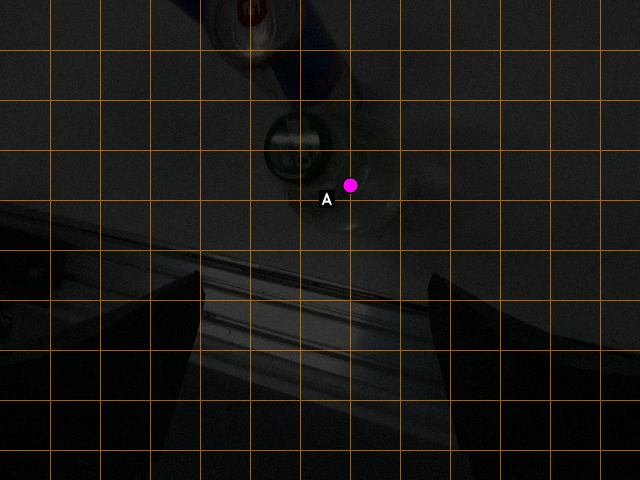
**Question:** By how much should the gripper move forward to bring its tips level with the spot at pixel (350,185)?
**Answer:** About 3.8 cm along the axis.

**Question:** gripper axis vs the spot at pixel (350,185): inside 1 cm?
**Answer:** No.

